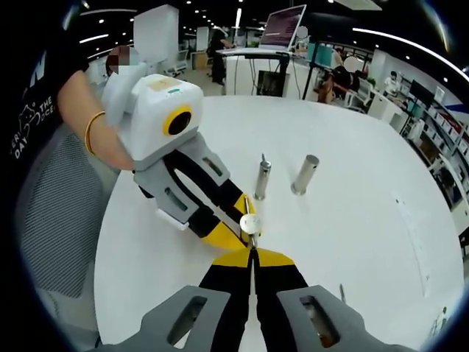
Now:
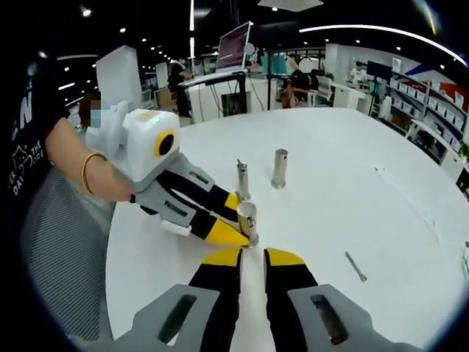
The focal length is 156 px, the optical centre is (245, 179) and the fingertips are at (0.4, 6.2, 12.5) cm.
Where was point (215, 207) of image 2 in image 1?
[223, 204]
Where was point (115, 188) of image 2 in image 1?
[117, 158]
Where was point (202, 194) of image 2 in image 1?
[211, 186]
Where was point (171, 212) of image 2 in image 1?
[169, 202]
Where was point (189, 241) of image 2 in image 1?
[187, 235]
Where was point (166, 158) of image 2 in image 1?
[177, 138]
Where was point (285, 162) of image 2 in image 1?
[313, 171]
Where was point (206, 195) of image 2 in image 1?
[216, 189]
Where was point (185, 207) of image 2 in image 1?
[187, 199]
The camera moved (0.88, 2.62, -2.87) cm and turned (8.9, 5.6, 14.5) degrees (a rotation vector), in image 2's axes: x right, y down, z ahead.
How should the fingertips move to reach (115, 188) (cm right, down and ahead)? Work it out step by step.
In image 1: (117, 158)
Lens distortion: too large to triangulate
Depth by eye ≈ 13.1 cm
Right of the camera ≈ -14.8 cm
Down from the camera ≈ 1.0 cm
Offset = (right, down, depth) - fingertips = (-14.8, 1.0, 13.1) - (0.4, 6.2, 12.5) = (-15.2, -5.2, 0.6) cm
Between the fingers? no
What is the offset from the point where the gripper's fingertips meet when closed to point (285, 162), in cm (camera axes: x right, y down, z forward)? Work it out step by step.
In image 1: (313, 171)
Lens distortion: too large to triangulate
Depth by eye ≈ 23.2 cm
Right of the camera ≈ 6.1 cm
Down from the camera ≈ -2.6 cm
Offset = (right, down, depth) - fingertips = (6.1, -2.6, 23.2) - (0.4, 6.2, 12.5) = (5.7, -8.8, 10.7) cm
Between the fingers? no
